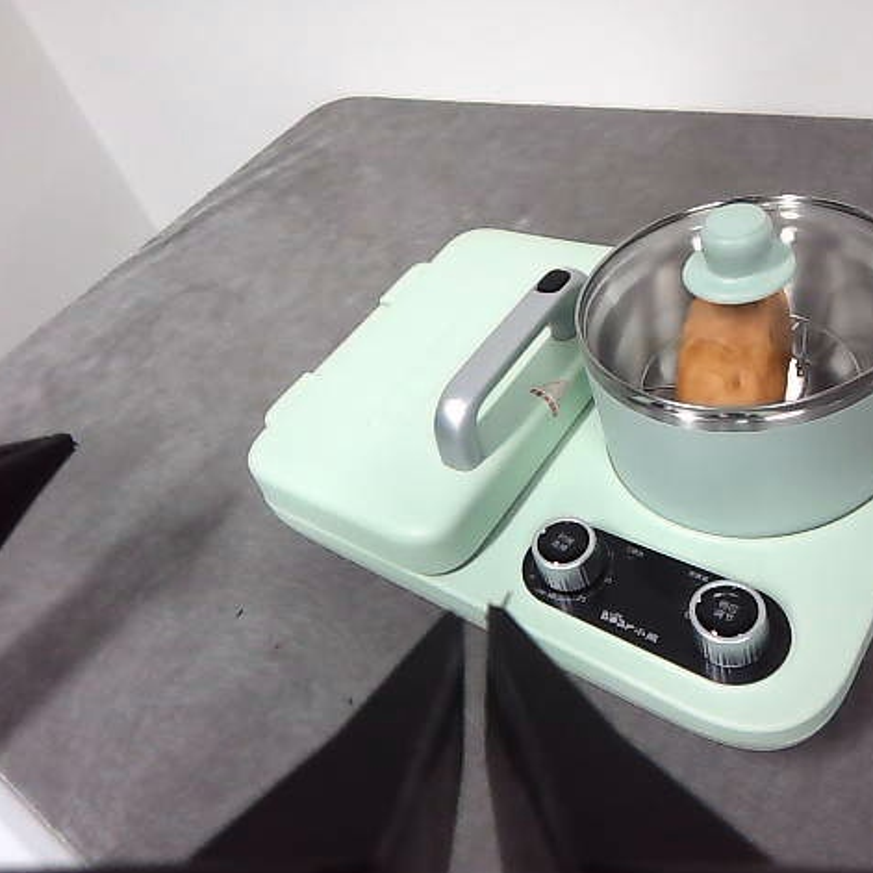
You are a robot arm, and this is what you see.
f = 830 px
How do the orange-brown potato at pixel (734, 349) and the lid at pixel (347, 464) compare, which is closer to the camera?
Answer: orange-brown potato
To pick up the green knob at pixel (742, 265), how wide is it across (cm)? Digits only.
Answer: 4.2
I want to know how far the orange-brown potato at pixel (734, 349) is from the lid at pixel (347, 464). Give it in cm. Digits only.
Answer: 22.1
